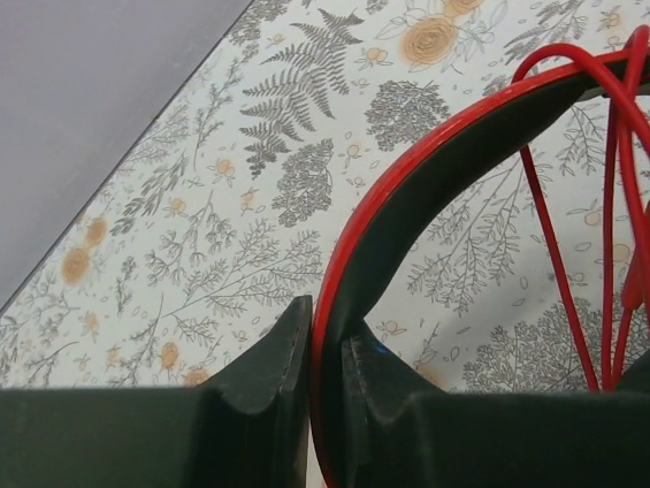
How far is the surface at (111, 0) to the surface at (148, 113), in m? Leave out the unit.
0.107

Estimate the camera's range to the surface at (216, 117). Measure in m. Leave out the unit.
0.417

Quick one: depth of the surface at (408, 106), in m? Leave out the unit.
0.332

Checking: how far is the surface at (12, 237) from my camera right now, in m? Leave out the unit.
0.472

